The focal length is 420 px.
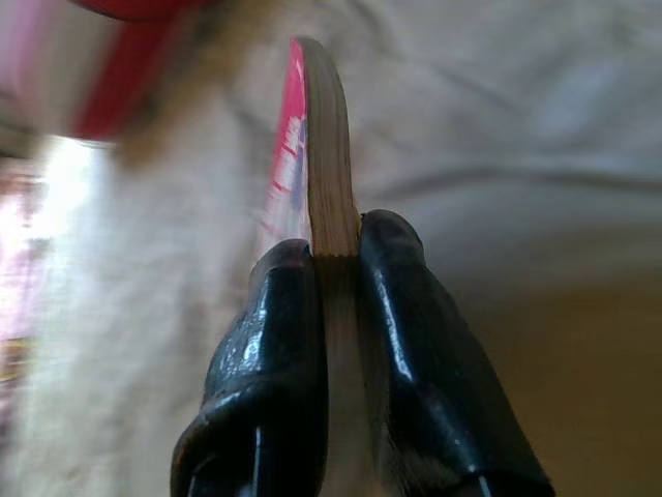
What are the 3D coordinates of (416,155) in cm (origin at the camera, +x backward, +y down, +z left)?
(-25.1, -5.6, -5.6)

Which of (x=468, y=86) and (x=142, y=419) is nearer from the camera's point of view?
(x=468, y=86)

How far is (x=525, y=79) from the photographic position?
210 millimetres

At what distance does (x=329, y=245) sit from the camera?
89mm

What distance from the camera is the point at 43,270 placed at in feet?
2.834

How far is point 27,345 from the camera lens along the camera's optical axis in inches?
30.18

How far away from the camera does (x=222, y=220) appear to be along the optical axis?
1.346 feet

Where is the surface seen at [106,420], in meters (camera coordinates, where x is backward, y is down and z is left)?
(-0.456, 0.191, 0.241)

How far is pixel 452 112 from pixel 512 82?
0.118 ft

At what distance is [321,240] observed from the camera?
90 mm

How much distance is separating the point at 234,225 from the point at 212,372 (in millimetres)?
336

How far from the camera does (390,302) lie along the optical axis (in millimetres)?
66

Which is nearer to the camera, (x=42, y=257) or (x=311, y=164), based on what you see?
(x=311, y=164)

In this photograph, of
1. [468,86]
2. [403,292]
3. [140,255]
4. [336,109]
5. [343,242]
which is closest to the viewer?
[403,292]

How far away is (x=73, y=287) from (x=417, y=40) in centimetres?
73.5

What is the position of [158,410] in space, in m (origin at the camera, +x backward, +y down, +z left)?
(-0.381, 0.150, 0.153)

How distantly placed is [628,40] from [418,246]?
17.1cm

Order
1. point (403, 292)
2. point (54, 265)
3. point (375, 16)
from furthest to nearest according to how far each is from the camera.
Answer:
1. point (54, 265)
2. point (375, 16)
3. point (403, 292)

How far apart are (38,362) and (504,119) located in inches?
34.27

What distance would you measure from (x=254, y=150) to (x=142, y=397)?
0.269 meters

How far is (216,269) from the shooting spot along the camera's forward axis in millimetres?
386

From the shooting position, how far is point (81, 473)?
1.504 feet

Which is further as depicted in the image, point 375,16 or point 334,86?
point 375,16
